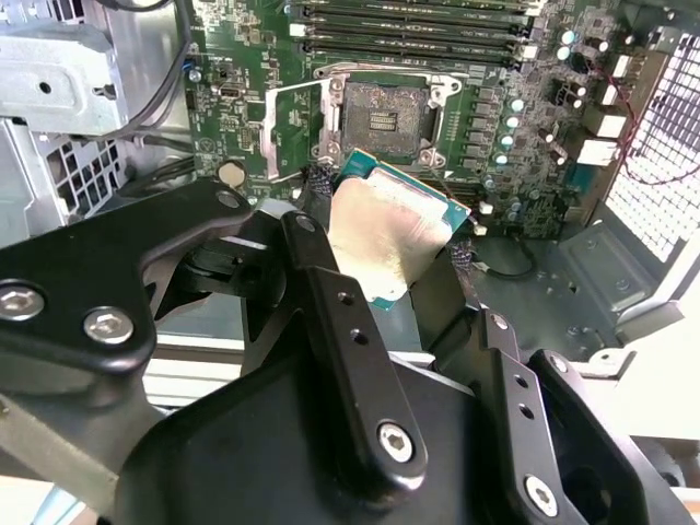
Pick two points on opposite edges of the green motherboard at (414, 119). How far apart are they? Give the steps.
Physical size: about 28.4 cm
Opposite edges: (190, 119), (580, 119)
Size in pixels = 580 - 190 = 390 px
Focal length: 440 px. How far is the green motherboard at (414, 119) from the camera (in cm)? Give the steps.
Depth = focal length * physical size / size in pixels = 440 * 28.4 / 390 = 32.0 cm
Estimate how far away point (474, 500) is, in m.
0.07
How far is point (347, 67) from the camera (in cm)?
29.3
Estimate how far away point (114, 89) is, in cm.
23.1
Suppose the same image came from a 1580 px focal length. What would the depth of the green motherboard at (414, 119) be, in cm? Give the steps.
Depth = focal length * physical size / size in pixels = 1580 * 28.4 / 390 = 115.1 cm
